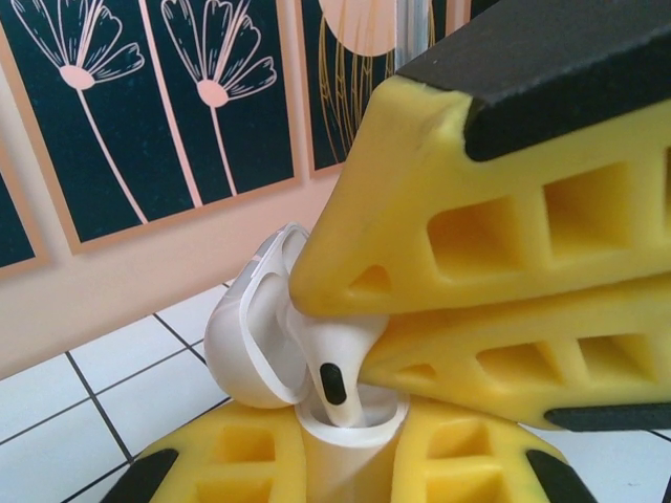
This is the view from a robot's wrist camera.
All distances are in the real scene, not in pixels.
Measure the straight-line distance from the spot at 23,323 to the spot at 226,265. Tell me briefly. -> About 24.3 cm apart.
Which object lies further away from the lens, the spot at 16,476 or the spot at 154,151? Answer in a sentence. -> The spot at 154,151 is deeper.
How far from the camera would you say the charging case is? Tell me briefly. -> Maybe 6.6 cm.
